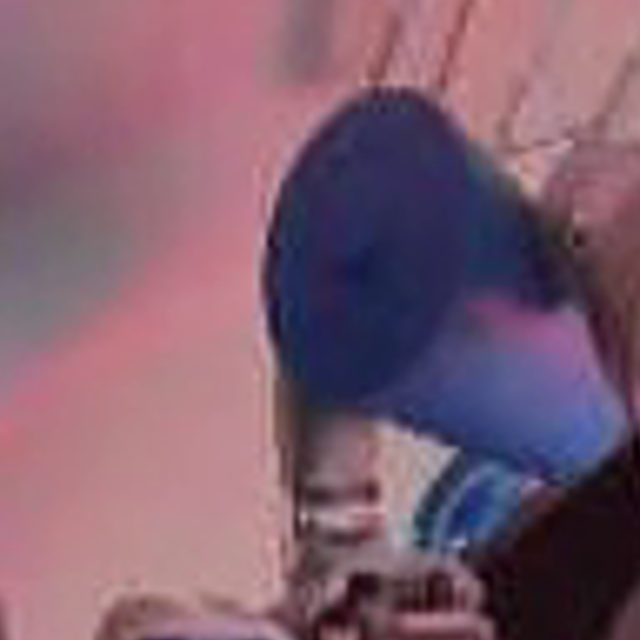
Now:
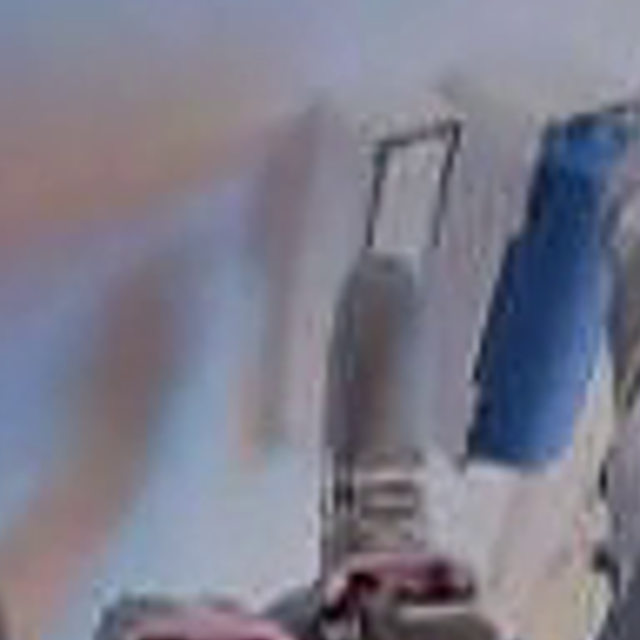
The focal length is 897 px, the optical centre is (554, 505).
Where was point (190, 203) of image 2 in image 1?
out of view
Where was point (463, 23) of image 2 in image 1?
out of view
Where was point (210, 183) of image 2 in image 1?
out of view
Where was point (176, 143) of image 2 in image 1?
out of view
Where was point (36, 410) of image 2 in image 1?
out of view
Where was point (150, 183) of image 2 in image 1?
out of view
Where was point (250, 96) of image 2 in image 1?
out of view
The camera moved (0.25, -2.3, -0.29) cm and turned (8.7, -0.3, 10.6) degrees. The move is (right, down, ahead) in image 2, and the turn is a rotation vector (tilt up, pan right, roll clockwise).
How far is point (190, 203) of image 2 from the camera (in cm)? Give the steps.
Same point in image 1: out of view, so can't triangulate
Depth ~ 11.6 cm
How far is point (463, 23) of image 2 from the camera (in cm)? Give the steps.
Same point in image 1: out of view, so can't triangulate
Depth ~ 14.5 cm
